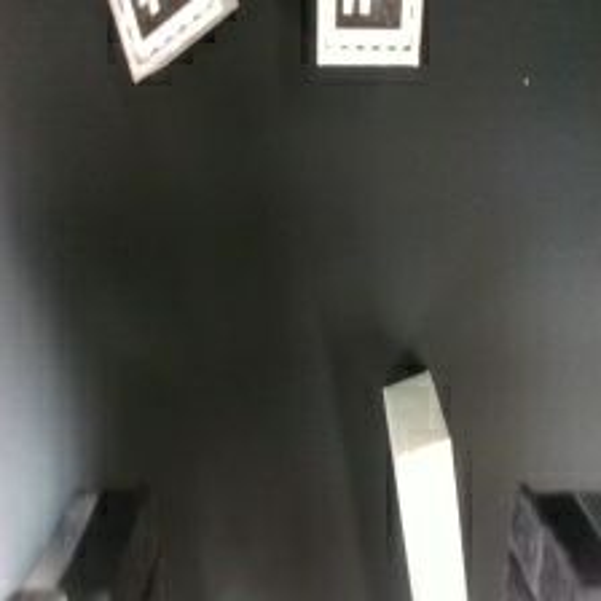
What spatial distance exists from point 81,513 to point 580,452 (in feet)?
0.675

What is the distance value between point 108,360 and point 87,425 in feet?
0.074

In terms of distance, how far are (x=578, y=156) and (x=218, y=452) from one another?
0.166 metres

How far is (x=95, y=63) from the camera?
0.160m

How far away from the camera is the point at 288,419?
192 mm

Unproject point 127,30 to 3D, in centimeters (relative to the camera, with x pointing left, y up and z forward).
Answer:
(5.4, 4.5, 12.9)

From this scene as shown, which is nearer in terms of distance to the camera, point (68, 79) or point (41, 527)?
point (68, 79)

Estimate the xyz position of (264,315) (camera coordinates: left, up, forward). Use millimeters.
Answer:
(17, -5, 182)

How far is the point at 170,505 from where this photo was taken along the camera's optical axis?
0.203m

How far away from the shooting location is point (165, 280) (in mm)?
178

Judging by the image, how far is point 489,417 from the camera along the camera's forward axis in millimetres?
191

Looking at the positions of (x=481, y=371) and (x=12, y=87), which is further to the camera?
(x=481, y=371)

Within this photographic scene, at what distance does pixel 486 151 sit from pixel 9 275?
0.647 ft

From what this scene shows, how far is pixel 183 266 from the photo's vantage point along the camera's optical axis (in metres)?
0.177

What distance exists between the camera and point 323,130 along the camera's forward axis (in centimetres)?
16.5

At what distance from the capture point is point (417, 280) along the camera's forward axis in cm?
17.8

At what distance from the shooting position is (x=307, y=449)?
19.6 centimetres

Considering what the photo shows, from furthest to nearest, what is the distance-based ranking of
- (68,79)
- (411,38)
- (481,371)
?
1. (481,371)
2. (68,79)
3. (411,38)

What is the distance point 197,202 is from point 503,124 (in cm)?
12.1

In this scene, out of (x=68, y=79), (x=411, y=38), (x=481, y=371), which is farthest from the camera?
(x=481, y=371)

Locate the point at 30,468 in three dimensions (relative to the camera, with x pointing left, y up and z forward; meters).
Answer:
(0.128, -0.045, 0.199)

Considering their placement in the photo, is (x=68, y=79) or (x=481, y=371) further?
(x=481, y=371)

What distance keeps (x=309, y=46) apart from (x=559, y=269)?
0.115 meters
